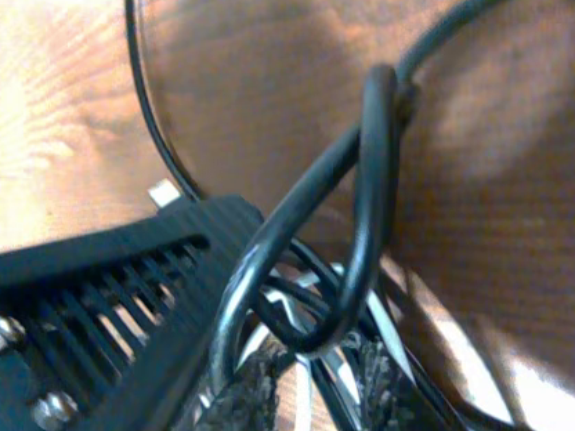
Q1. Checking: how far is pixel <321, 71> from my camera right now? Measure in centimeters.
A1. 13.4 cm

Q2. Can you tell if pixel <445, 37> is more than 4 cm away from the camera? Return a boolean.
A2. true

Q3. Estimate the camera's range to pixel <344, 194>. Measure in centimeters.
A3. 13.2 cm

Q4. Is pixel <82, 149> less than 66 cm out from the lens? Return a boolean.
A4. true

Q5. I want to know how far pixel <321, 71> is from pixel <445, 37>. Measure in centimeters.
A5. 4.0 cm

